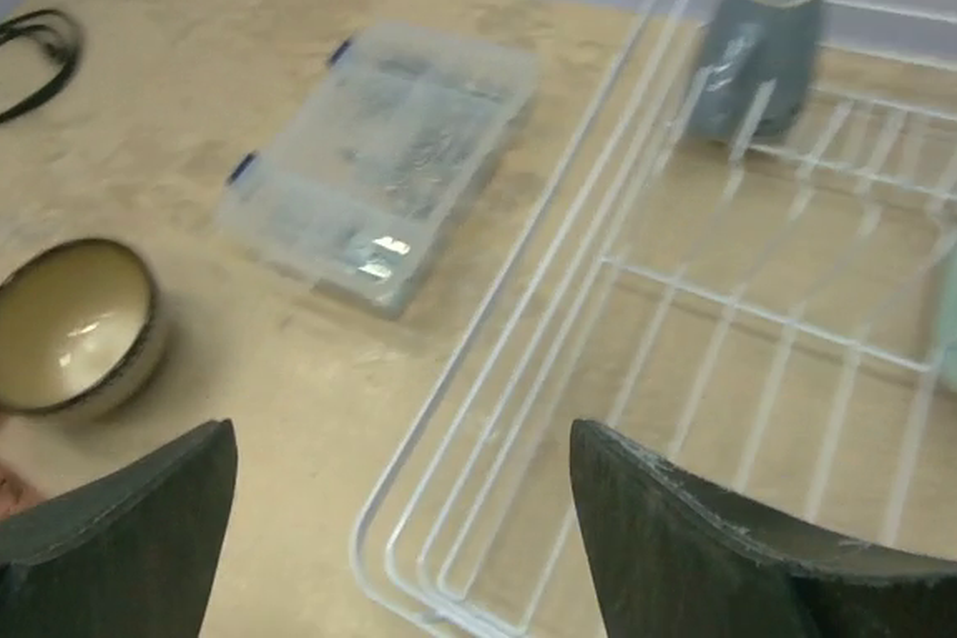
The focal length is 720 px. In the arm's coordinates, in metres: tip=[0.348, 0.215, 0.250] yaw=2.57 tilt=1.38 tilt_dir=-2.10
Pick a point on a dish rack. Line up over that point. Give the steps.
Dish rack: at (705, 314)
Going straight down, the gripper lands at: (507, 626)
Offset right in the picture ~ 0.123 m
Offset up in the picture ~ 0.149 m
Picture right, in the arm's axes = (cos(yaw), sin(yaw)) = (cos(2.57), sin(2.57)) = (-0.841, 0.541)
Picture up, in the arm's axes = (-sin(yaw), cos(yaw)) = (-0.541, -0.841)
Move = offset right * picture right + offset up * picture up = 0.123 * (-0.841, 0.541) + 0.149 * (-0.541, -0.841) = (-0.184, -0.059) m
New position = tip + move = (0.348, 0.215) + (-0.184, -0.059) = (0.164, 0.156) m
Length of the move = sqrt((-0.184)**2 + (-0.059)**2) = 0.193 m
Already lined up (within 0.02 m)? 0.193 >= 0.02, so no
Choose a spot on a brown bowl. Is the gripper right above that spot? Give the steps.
Brown bowl: at (75, 326)
Going straight down, the gripper lands at: (507, 626)
Offset right in the picture ~ -0.256 m
Offset up in the picture ~ 0.176 m
Picture right, in the arm's axes = (cos(yaw), sin(yaw)) = (cos(2.57), sin(2.57)) = (-0.841, 0.541)
Picture up, in the arm's axes = (-sin(yaw), cos(yaw)) = (-0.541, -0.841)
Move = offset right * picture right + offset up * picture up = -0.256 * (-0.841, 0.541) + 0.176 * (-0.541, -0.841) = (0.120, -0.287) m
New position = tip + move = (0.348, 0.215) + (0.120, -0.287) = (0.468, -0.072) m
Length of the move = sqrt(0.120**2 + (-0.287)**2) = 0.311 m
Lined up (within 0.02 m)? 0.311 >= 0.02, so no
